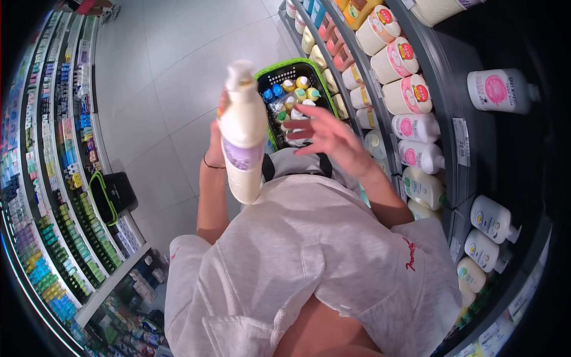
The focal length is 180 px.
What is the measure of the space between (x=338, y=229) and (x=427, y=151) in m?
0.418

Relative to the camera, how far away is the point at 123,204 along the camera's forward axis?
1416mm

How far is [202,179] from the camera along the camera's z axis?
1.112ft

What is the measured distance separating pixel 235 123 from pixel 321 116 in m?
0.127

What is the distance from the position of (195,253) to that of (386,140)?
0.671 m

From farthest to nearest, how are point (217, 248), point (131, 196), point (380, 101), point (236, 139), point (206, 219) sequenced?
point (131, 196) > point (380, 101) > point (206, 219) > point (217, 248) > point (236, 139)

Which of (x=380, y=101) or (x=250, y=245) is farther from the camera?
(x=380, y=101)

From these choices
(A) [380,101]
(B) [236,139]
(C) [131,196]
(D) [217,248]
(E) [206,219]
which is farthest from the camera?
(C) [131,196]

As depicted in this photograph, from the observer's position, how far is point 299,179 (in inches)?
14.70

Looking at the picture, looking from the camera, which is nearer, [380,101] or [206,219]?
[206,219]

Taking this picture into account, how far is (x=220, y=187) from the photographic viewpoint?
1.200 ft

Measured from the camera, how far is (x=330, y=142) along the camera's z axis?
218 millimetres

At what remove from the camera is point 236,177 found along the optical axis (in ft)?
0.913

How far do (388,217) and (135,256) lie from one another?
2.294 meters

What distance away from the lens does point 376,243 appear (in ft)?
0.642

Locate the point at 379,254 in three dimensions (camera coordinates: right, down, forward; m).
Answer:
(0.126, 0.095, 0.186)

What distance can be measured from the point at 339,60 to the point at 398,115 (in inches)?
16.24

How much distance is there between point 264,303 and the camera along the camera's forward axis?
16.6 centimetres

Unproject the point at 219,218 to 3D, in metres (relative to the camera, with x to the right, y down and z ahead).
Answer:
(-0.120, 0.088, 0.364)

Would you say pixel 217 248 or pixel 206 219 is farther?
pixel 206 219

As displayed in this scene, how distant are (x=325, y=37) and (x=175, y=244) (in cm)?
101.1

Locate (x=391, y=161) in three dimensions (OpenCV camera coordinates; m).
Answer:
(0.426, -0.057, 0.586)

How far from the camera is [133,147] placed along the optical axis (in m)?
1.451
